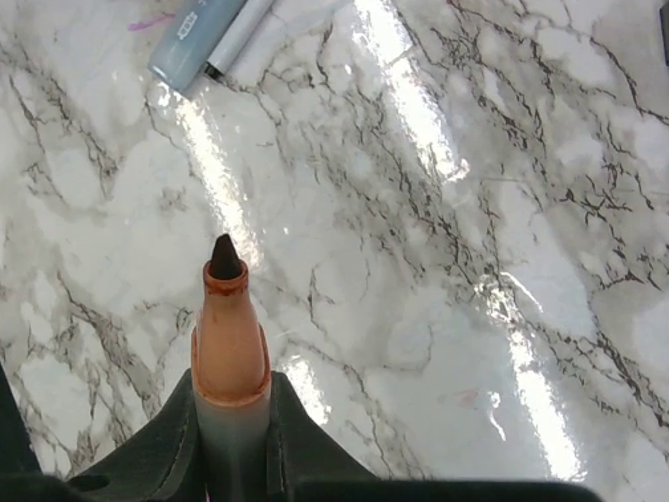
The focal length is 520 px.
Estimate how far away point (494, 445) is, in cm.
23.6
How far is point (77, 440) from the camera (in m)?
0.301
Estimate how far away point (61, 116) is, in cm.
28.2
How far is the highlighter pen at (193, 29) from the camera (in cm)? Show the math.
Physical size ≈ 2.3 cm
Endpoints: (174, 17), (215, 44)
Size in pixels = √((215 - 174)² + (44 - 17)²) = 49 px
Depth = focal length × physical size / size in pixels = 520 × 2.3 / 49 = 24.4 cm
